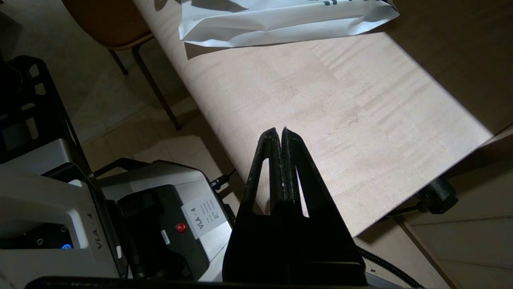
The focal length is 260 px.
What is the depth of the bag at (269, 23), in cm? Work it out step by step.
Physical size ≈ 21.8 cm
Edge pixels: (179, 23), (383, 23)
Size in the image = 383 - 179 = 204 px
Distance from the camera = focal length × physical size / size in the image = 260 × 21.8 / 204 = 27.8 cm
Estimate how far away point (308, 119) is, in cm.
25.2
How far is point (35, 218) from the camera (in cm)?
33.7
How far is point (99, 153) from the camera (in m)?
1.12
